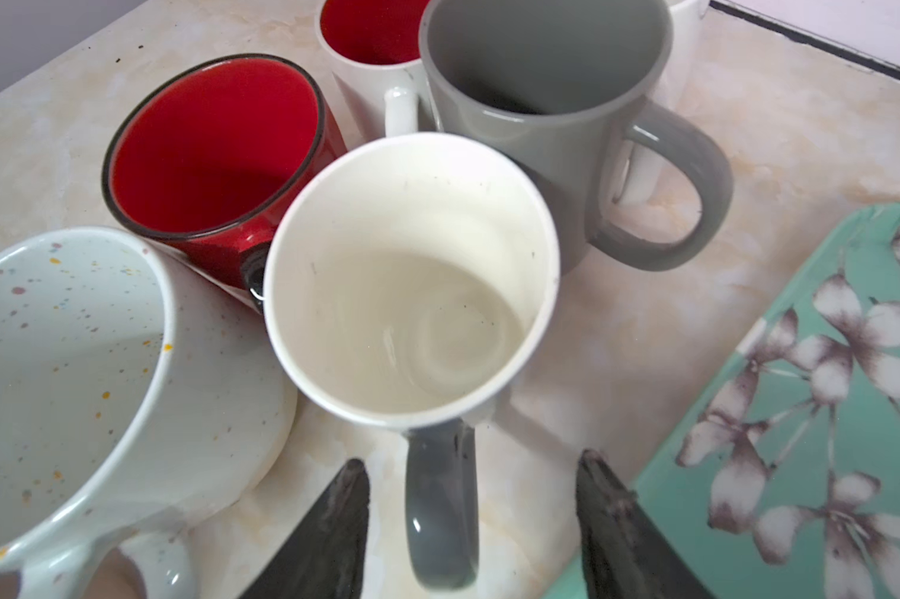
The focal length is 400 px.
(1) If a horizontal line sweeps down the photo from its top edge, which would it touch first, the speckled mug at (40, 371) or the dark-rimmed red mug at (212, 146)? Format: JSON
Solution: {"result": "the dark-rimmed red mug"}
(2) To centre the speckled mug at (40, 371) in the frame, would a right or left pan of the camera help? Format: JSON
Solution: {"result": "left"}
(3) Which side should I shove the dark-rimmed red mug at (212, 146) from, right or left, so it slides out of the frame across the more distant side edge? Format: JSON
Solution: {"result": "left"}
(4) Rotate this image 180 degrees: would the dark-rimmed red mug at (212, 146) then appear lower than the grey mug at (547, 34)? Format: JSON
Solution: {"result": "no"}
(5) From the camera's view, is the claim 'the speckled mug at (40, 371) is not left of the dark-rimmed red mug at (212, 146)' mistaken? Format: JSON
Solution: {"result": "yes"}
